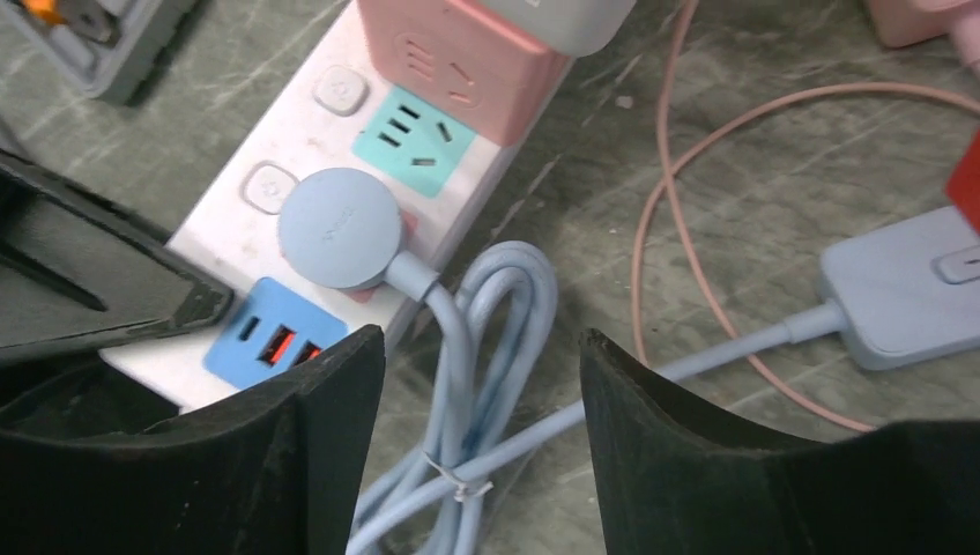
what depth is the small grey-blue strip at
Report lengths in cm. 16.5
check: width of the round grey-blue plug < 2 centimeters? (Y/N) N
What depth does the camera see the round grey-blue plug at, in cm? 14.9
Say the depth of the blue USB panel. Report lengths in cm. 15.7
